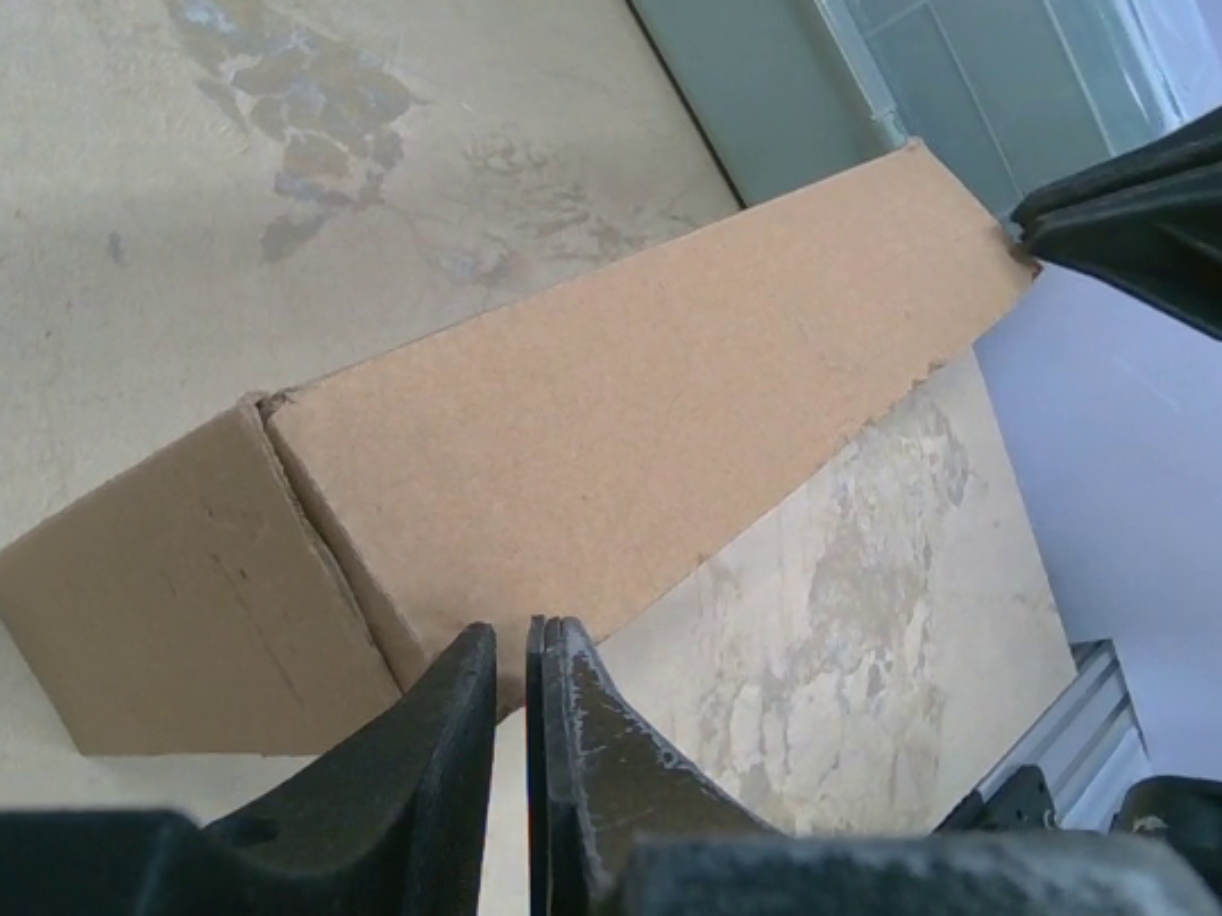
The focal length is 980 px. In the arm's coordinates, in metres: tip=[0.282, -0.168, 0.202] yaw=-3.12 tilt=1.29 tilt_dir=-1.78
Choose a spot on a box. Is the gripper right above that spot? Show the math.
Box: at (515, 472)
Going straight down, the gripper lands at: (129, 728)
Offset right in the picture ≈ 0.003 m
Offset up in the picture ≈ 0.029 m
Picture right, in the arm's axes = (cos(yaw), sin(yaw)) = (cos(-3.12), sin(-3.12)) = (-1.000, -0.022)
Picture up, in the arm's axes = (-sin(yaw), cos(yaw)) = (0.022, -1.000)
Move = offset right × picture right + offset up × picture up = 0.003 × (-1.000, -0.022) + 0.029 × (0.022, -1.000) = (-0.002, -0.029) m
New position = tip + move = (0.282, -0.168) + (-0.002, -0.029) = (0.280, -0.197) m
Distance to move = √((-0.002)² + (-0.029)²) = 0.029 m
Lined up (within 0.02 m)? 0.029 ≥ 0.02, so no
